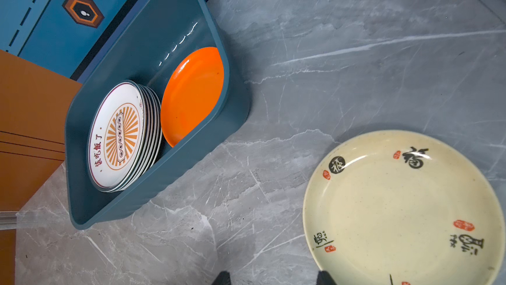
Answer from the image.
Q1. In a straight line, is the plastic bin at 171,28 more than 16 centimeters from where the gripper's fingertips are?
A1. yes

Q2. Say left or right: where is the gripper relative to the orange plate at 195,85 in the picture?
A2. right

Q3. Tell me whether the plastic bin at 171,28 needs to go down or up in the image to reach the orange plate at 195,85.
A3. down

